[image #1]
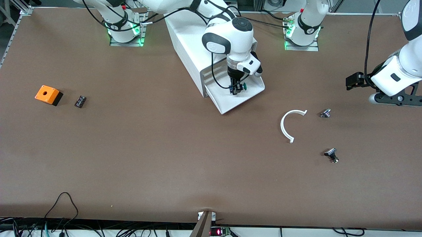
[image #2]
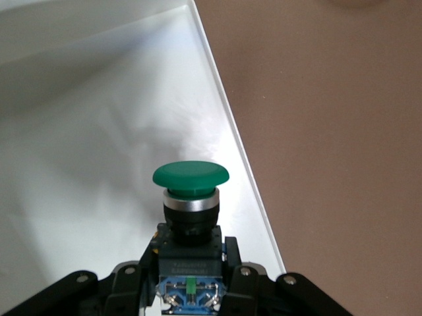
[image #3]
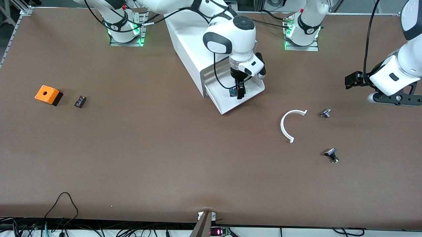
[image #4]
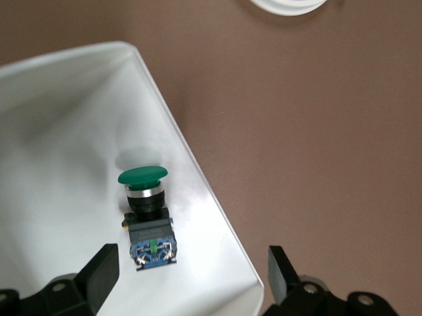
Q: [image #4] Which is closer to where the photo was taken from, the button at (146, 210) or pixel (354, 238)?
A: The button at (146, 210).
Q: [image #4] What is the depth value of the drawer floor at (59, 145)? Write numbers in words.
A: Twenty-four centimetres.
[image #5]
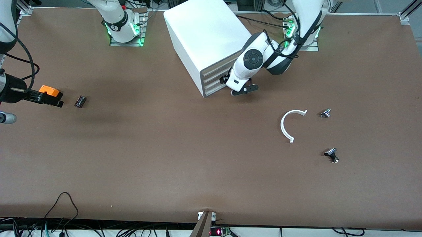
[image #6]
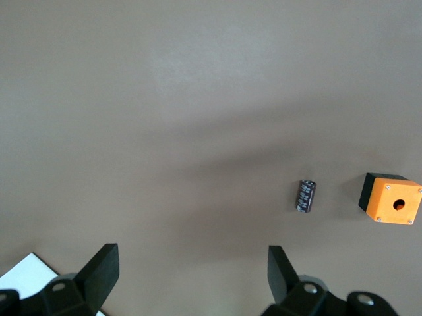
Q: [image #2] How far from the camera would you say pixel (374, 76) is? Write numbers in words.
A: Thirty centimetres.
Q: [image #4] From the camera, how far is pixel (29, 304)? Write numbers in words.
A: Ten centimetres.
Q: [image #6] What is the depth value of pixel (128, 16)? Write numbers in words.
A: Forty-six centimetres.
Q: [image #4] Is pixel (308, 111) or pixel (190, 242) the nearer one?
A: Pixel (190, 242).
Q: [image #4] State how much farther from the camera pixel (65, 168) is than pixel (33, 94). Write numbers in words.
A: Three centimetres.
